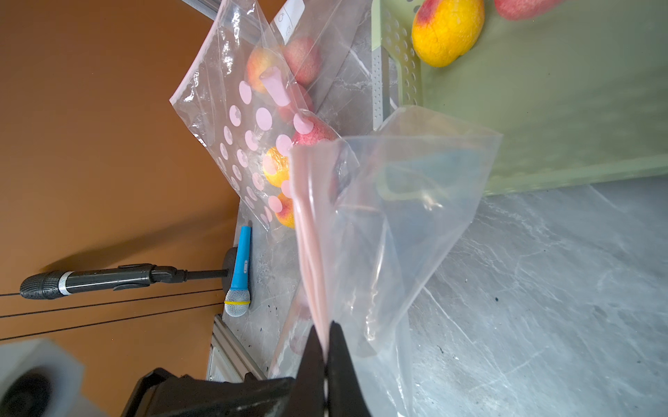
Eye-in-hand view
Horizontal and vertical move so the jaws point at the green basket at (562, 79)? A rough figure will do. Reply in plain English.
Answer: Getting the TCP in line with the green basket at (562, 79) takes 7 in to the right and 3 in up.
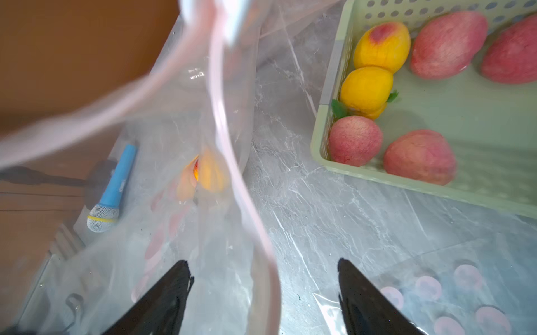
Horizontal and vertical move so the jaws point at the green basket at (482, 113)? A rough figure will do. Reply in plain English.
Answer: Getting the TCP in line with the green basket at (482, 113) takes 10 in to the right and 1 in up.
